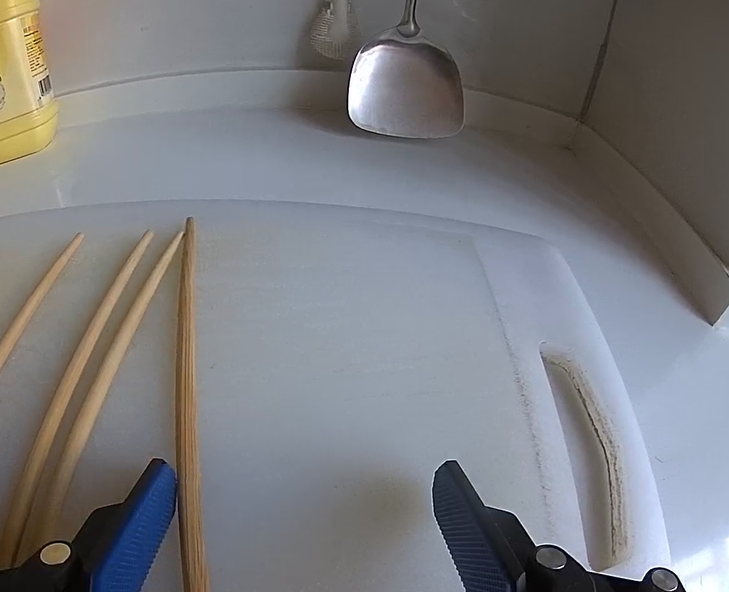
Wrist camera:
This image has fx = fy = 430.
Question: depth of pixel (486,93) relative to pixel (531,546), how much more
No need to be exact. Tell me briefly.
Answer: Subtracting the depth of pixel (531,546) from that of pixel (486,93) gives 32 centimetres.

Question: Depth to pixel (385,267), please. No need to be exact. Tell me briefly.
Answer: Pixel (385,267) appears at a camera distance of 19 centimetres.

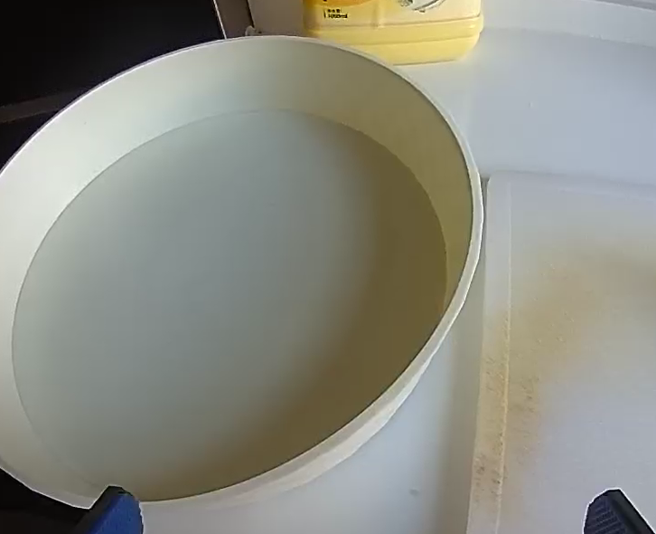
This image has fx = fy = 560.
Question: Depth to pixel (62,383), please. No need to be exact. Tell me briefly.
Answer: Pixel (62,383) appears at a camera distance of 27 centimetres.

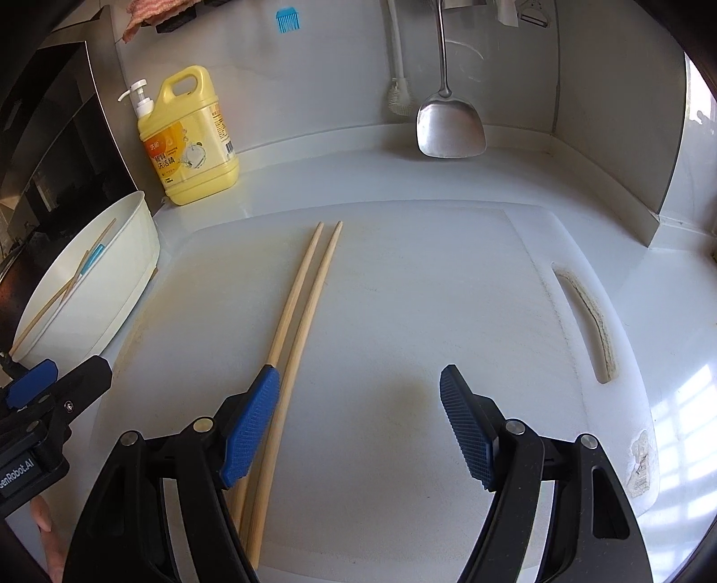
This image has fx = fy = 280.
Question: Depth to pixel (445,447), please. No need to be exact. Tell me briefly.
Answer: Pixel (445,447) appears at a camera distance of 11 centimetres.

